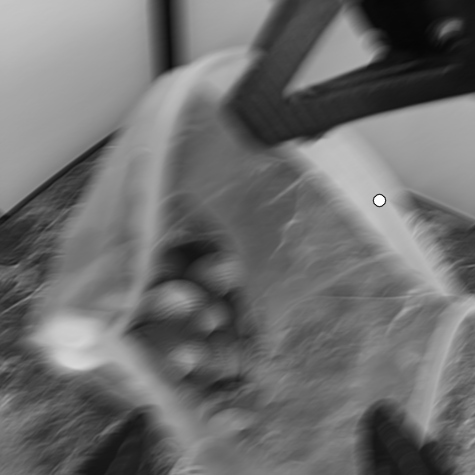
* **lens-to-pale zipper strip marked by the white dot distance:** 12 cm
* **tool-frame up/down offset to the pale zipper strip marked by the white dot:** up: 4 cm
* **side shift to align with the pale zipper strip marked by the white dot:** right: 4 cm
